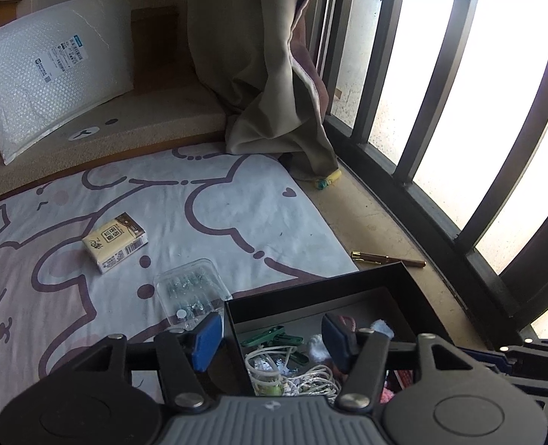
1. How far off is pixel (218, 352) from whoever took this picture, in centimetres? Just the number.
24.8
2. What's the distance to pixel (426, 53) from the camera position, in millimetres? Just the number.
318
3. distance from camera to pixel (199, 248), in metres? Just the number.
0.343
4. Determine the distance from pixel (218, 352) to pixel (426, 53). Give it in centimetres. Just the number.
48.3
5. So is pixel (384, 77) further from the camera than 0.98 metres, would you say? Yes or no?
No.
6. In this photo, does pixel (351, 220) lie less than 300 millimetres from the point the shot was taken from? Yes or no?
No.
